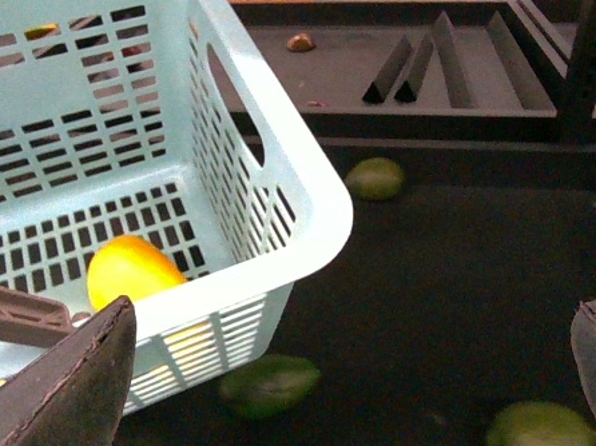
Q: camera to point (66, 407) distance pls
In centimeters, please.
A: Somewhere near 7.7 centimetres.
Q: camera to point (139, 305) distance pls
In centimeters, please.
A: Somewhere near 21.3 centimetres.
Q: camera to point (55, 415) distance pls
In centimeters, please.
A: Somewhere near 7.4 centimetres.
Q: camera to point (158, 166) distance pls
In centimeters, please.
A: Somewhere near 49.4 centimetres.
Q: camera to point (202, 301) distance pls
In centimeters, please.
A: Somewhere near 21.5 centimetres.
